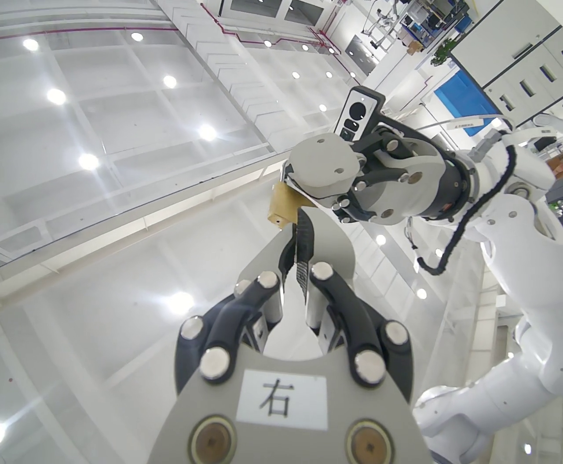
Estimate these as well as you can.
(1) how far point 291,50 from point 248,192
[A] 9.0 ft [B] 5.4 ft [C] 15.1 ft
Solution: C
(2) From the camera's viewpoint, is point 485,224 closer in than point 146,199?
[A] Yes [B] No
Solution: A
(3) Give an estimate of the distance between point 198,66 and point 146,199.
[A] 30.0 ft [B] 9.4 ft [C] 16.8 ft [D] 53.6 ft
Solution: B
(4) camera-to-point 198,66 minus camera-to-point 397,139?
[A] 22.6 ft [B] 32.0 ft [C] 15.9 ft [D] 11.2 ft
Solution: D
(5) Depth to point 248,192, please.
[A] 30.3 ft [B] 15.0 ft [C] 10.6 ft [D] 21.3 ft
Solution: C
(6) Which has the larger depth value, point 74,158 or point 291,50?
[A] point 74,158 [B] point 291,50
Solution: B
